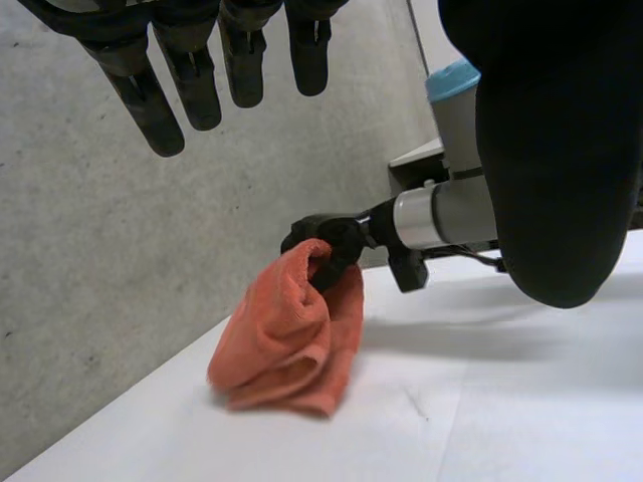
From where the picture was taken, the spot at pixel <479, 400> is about 353 millimeters away.
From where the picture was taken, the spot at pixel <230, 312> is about 869 millimeters away.
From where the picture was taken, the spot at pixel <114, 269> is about 668 millimeters away.
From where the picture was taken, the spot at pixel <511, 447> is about 295 millimeters away.
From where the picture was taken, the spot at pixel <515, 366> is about 381 millimeters away.
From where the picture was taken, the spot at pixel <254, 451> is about 388 millimeters away.
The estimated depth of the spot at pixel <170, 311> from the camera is 745 millimeters.
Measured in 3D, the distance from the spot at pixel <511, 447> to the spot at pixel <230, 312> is 670 millimeters.
